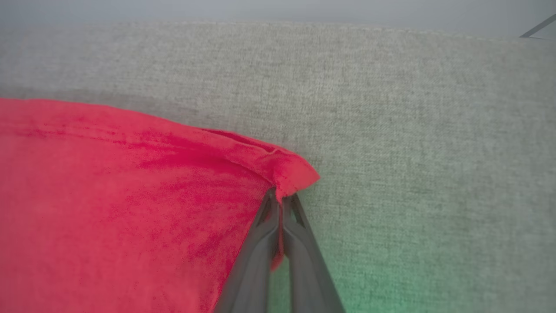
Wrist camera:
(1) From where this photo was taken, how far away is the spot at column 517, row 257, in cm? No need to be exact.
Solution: 9 centimeters
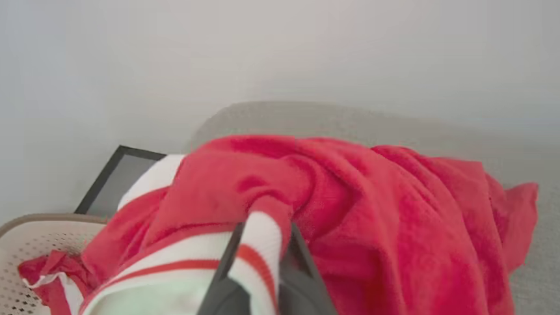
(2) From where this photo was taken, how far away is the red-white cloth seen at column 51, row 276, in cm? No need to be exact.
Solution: 52 centimeters
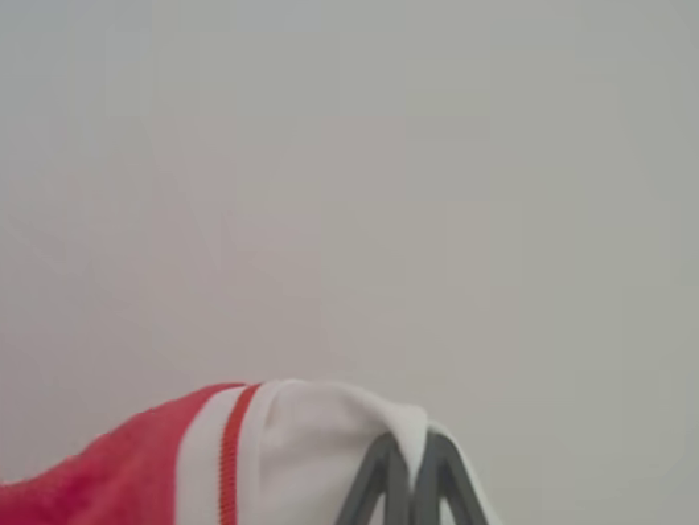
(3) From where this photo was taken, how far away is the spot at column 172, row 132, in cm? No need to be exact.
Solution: 37 centimeters
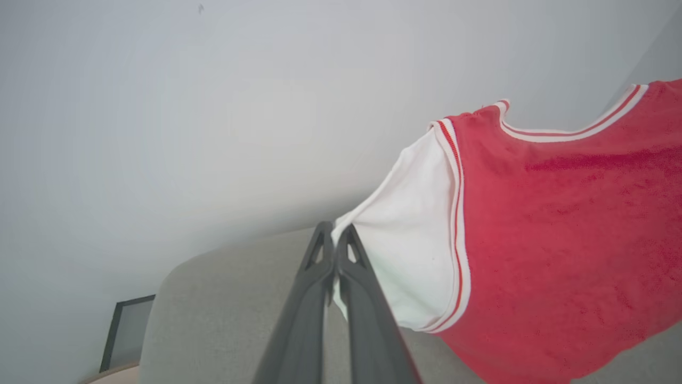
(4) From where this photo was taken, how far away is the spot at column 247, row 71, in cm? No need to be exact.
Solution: 35 centimeters
